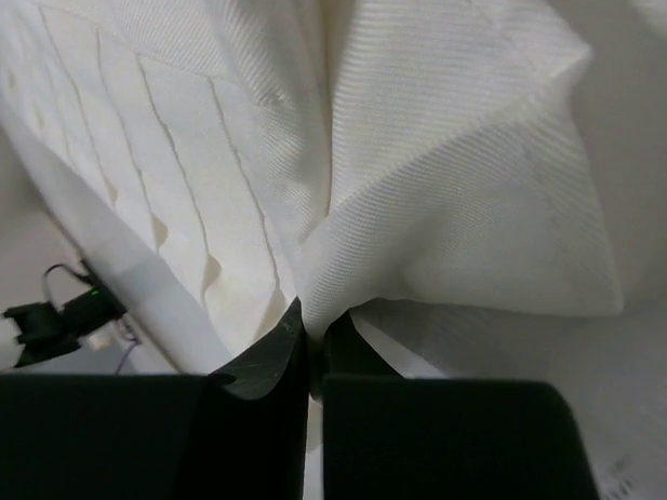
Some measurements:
From the camera's point of view, is the spot at (138, 26) or the spot at (283, 62) farther away?
Answer: spot at (138, 26)
Of the spot at (58, 302) and the spot at (636, 161), which lies nearer to the camera?
Answer: spot at (636, 161)
How far is the spot at (44, 339) from where the picture was taken in meters?
Answer: 0.610
Please give distance of the spot at (637, 140) from the spot at (44, 339). [meters]
Answer: 0.731
What's the z-distance of the spot at (223, 62) from the camera in meters?
Answer: 0.111
